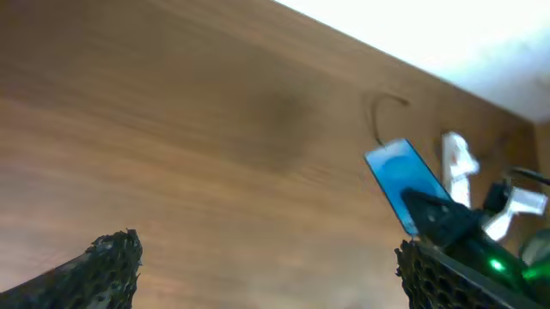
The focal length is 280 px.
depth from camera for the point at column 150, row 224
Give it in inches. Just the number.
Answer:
18.1
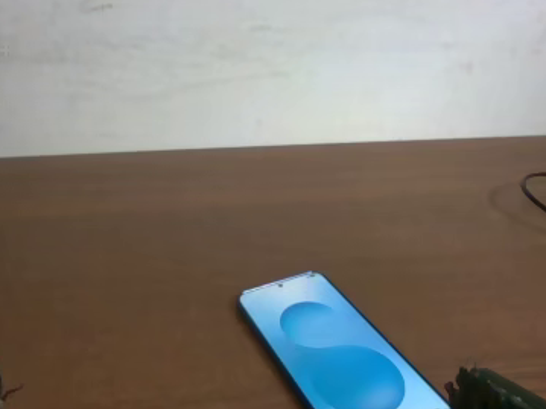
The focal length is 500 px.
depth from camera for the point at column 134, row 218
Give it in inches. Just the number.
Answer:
18.6
